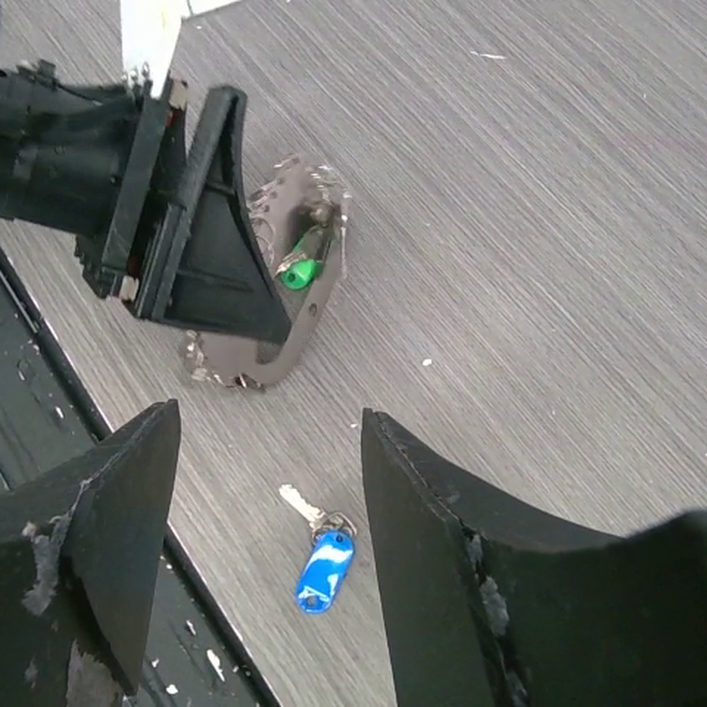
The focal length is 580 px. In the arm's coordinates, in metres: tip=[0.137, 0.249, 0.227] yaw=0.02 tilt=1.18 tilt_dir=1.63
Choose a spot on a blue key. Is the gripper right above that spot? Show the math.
Blue key: at (332, 556)
Going straight down, the gripper lands at: (304, 486)
Error right in the picture: about 0.016 m
Error up in the picture: about -0.039 m
Picture right, in the arm's axes = (cos(yaw), sin(yaw)) = (cos(0.02), sin(0.02)) = (1.000, 0.020)
Picture up, in the arm's axes = (-sin(yaw), cos(yaw)) = (-0.020, 1.000)
Move = error right * picture right + error up * picture up = 0.016 * (1.000, 0.020) + (-0.039) * (-0.020, 1.000) = (0.017, -0.039) m
Target = tip + move = (0.137, 0.249) + (0.017, -0.039) = (0.154, 0.210) m
Distance to move = sqrt(0.017^2 + (-0.039)^2) = 0.043 m
Lined up (within 0.02 m)? 0.043 >= 0.02, so no
